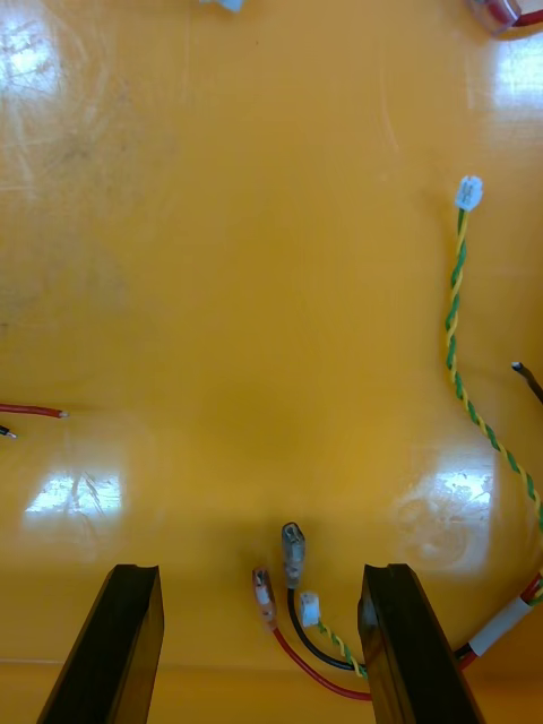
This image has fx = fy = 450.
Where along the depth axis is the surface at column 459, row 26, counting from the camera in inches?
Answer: roughly 3.3 in
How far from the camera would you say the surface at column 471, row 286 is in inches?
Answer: roughly 4.0 in
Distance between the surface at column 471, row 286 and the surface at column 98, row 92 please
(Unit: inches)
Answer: roughly 3.6 in
